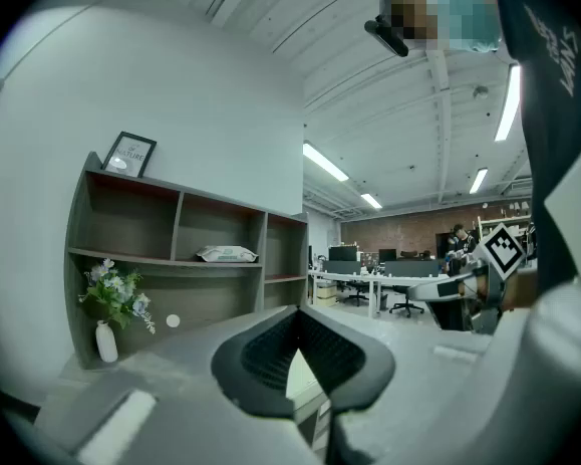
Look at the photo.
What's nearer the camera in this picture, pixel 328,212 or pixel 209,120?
pixel 209,120
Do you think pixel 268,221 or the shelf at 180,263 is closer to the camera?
the shelf at 180,263
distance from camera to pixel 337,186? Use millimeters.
3588 mm
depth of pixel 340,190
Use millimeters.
3800 mm
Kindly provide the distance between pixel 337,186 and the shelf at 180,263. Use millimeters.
3759 mm
